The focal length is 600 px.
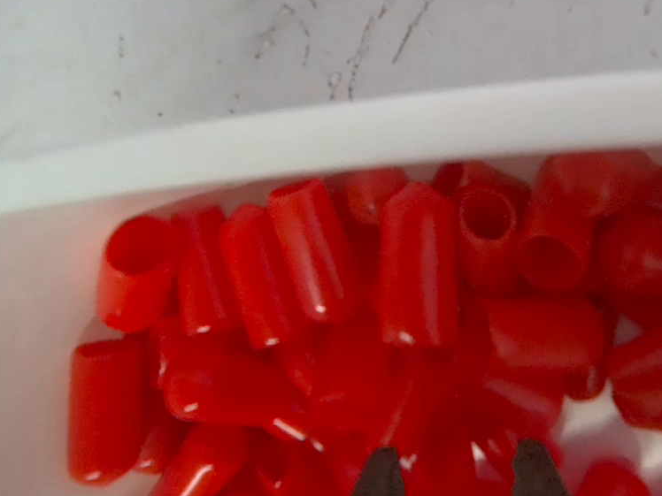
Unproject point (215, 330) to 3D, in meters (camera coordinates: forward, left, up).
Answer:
(0.119, 0.020, -0.013)

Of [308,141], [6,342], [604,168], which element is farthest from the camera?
[6,342]

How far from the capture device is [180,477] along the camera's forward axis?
130mm

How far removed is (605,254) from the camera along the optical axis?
8.9 centimetres

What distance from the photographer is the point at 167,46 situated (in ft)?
0.452

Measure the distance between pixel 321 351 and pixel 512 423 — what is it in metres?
0.036

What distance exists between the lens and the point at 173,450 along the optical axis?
13.2cm

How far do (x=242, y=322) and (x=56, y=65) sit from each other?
0.079 metres

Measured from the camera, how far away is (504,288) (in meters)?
0.094

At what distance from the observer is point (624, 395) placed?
0.095 m

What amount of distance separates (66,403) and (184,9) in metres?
0.076

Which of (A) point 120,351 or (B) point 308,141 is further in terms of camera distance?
(A) point 120,351

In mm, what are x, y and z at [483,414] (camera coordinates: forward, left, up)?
(106, -27, -27)

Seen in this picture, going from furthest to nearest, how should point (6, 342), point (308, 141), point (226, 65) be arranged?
point (226, 65), point (6, 342), point (308, 141)

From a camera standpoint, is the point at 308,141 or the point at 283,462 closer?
the point at 308,141

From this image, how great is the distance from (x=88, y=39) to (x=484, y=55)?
0.303 ft

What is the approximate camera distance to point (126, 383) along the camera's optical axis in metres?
0.125

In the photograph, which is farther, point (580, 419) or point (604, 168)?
point (580, 419)

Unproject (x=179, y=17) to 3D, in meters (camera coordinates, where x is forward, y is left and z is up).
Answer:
(0.135, 0.033, 0.048)

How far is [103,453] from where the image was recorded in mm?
125

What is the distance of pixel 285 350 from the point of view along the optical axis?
0.121m

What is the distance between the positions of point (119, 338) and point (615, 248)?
9.3 cm
